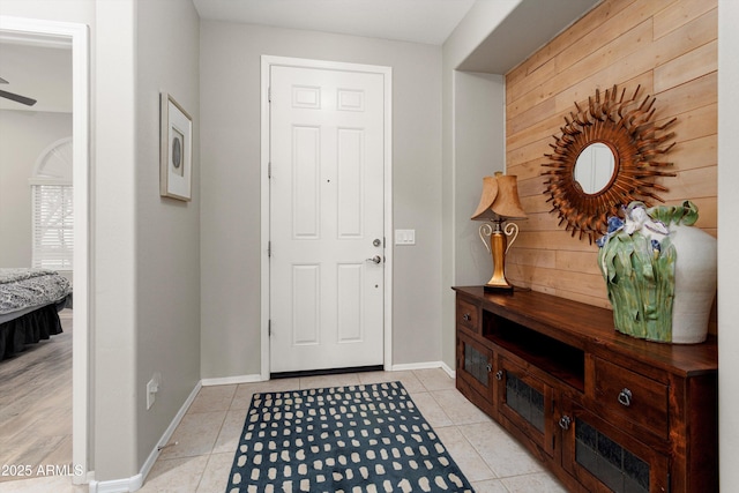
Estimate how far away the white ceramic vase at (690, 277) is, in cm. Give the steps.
Opposite edges: (693, 226), (693, 343)
Physical span ≈ 38.6 cm
Apparent span = 343 - 226 = 117 px
Focal length ≈ 360 px
Depth = focal length × physical span / apparent span = 360 × 38.6 / 117 = 118.8 cm
